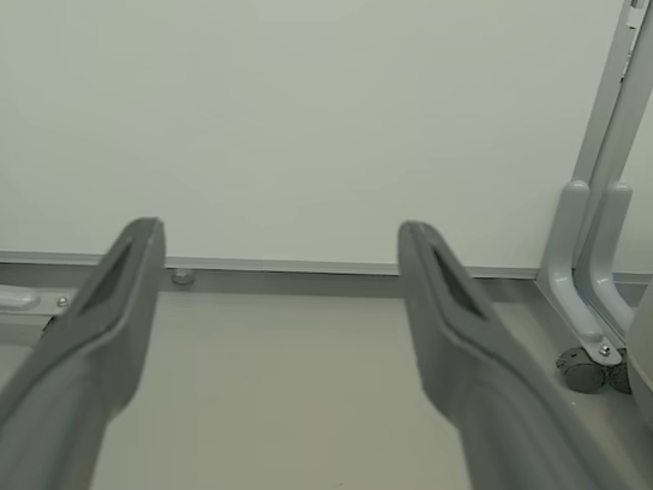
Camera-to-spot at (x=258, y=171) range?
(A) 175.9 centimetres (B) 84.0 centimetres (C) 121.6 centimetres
B
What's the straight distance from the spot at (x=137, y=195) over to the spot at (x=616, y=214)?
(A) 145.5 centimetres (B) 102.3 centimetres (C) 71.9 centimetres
C
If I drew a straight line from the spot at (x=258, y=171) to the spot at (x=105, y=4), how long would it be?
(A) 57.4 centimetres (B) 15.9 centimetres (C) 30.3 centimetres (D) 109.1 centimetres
C
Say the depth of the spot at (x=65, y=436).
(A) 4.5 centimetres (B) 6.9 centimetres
B
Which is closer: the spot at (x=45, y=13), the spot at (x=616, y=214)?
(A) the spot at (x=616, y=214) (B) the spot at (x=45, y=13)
B
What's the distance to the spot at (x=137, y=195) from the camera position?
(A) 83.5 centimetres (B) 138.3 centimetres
A
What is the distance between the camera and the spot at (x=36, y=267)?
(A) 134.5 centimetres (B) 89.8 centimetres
B
